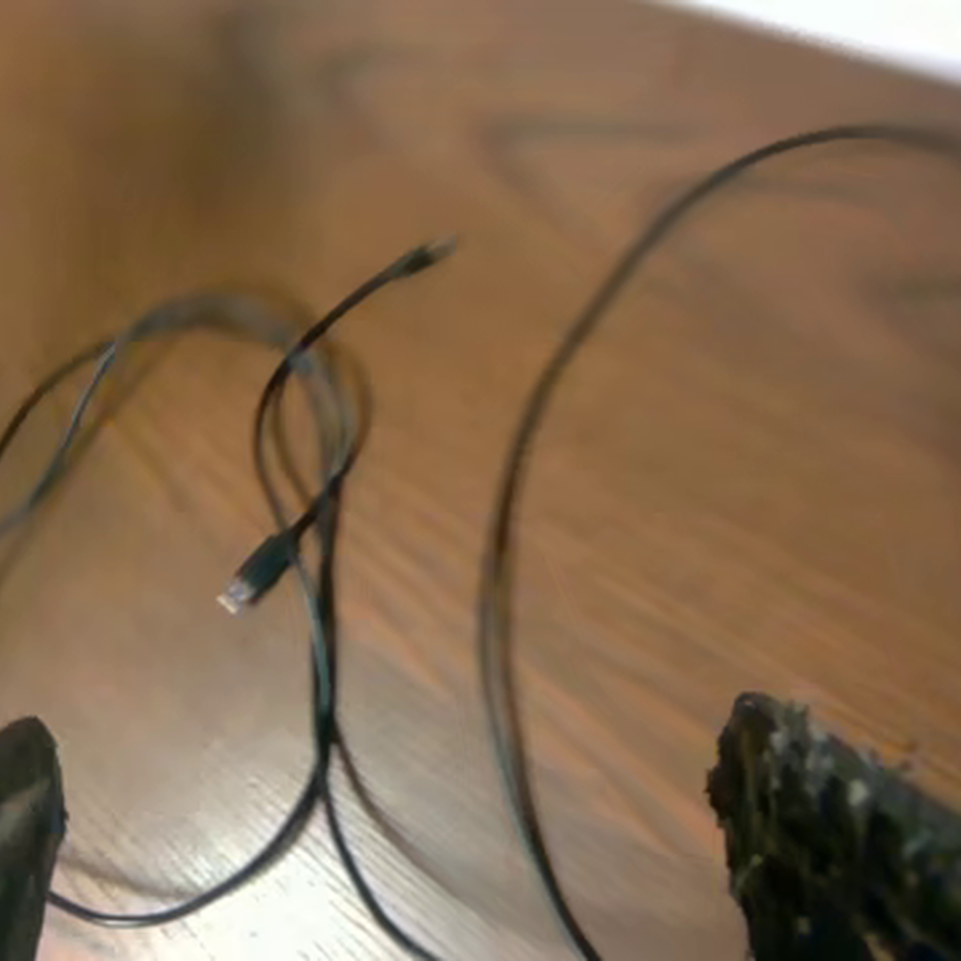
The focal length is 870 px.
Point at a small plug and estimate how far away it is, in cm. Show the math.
Position in the image: (260, 572)
Endpoints: (226, 606), (292, 540)
Apparent span = √((292 − 226)² + (606 − 540)²) = 93 px
Actual span ≈ 4.6 cm
Distance = focal length × actual span ÷ apparent span = 870 × 4.6 ÷ 93 = 43.0 cm
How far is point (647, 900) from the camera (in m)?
0.334
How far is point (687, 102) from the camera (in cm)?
41.4
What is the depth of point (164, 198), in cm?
50.2
